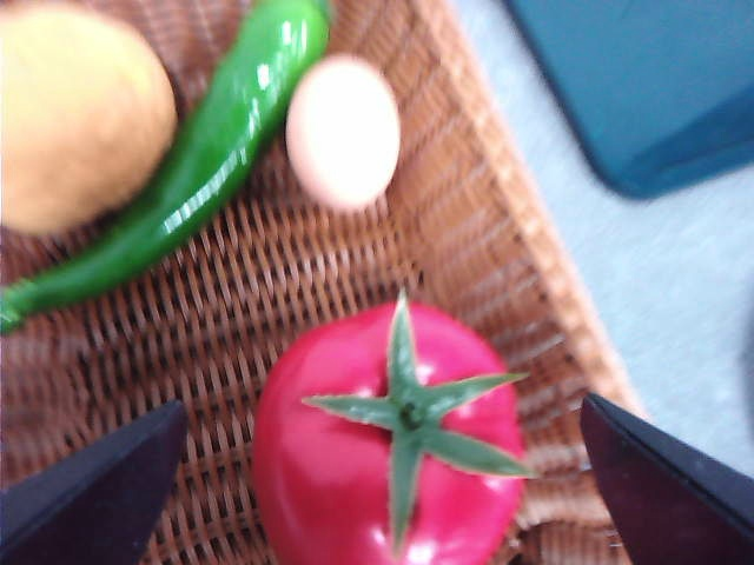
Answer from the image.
Before approaching the tomato at pixel (389,452), how far must I move horizontally and vertically to be lined up in centimeters?
Answer:
0.0 to the left, 1.3 down
